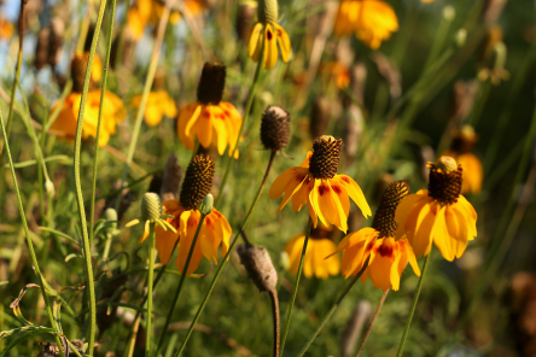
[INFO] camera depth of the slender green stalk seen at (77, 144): 262 millimetres.
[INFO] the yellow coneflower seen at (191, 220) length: 49 millimetres.
